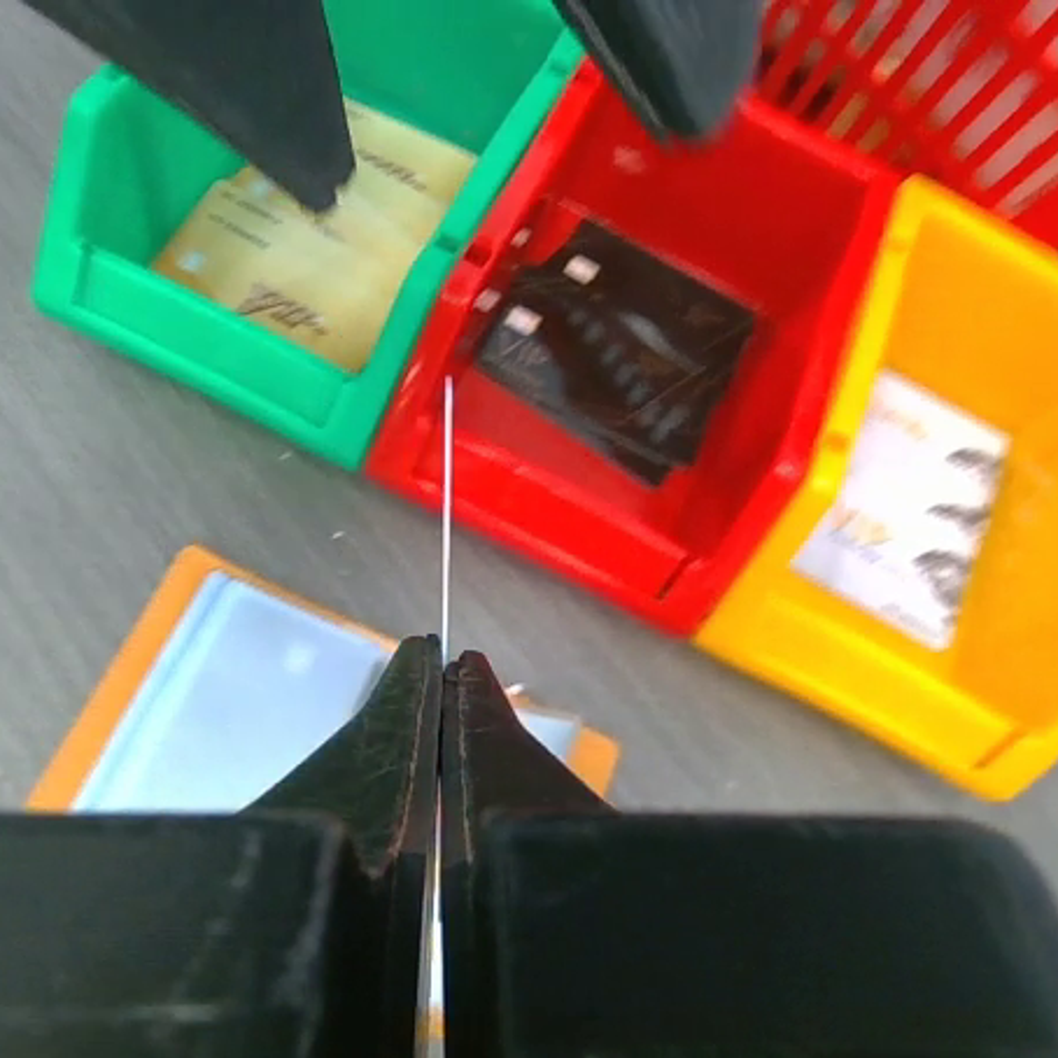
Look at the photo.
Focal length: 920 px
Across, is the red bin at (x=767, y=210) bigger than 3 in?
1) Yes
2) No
1

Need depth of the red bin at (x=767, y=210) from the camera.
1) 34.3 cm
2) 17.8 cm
1

